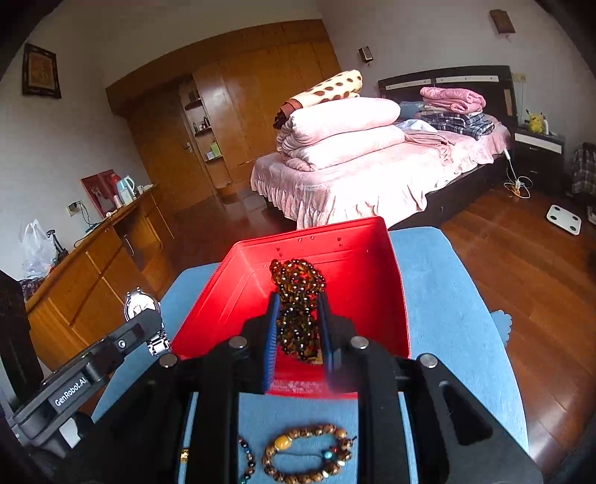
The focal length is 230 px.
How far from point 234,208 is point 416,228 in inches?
103.44

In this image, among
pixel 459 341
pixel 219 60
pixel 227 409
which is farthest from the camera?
pixel 219 60

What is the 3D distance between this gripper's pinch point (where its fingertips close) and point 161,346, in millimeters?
111

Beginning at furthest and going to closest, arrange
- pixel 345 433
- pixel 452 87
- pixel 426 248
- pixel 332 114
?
pixel 452 87, pixel 332 114, pixel 426 248, pixel 345 433

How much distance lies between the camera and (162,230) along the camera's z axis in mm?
1900

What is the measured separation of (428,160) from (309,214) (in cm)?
66.7

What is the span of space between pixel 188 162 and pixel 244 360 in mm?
3928

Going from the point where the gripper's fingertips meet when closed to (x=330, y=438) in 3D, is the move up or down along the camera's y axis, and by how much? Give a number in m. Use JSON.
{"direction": "down", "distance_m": 0.137}

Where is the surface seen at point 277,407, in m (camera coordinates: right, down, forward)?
(-0.021, 0.168, 0.191)

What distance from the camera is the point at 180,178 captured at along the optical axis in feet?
10.956

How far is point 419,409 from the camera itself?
0.170ft

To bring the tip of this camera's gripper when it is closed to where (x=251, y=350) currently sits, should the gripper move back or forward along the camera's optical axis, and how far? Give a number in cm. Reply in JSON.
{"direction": "back", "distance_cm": 5.1}

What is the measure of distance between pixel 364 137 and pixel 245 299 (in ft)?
3.381

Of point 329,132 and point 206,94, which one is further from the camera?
point 206,94

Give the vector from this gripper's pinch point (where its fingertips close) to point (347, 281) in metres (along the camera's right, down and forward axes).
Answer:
(0.069, 0.018, 0.193)

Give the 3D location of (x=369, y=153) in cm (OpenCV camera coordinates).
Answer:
(36.7, -46.8, 108.6)

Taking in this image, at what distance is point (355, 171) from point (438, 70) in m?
2.055

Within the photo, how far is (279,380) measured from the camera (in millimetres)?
172

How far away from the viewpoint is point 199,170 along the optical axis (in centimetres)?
339.9

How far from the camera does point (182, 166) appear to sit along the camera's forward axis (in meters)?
3.274

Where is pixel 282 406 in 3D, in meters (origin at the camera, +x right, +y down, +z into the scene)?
(-0.016, 0.166, 0.191)

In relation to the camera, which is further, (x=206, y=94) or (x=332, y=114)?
(x=206, y=94)

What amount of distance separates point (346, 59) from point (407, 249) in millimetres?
3812

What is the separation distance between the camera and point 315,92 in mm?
945

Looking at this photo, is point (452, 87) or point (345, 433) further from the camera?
point (452, 87)

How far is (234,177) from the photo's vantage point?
10.462ft

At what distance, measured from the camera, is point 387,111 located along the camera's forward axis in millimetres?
1029
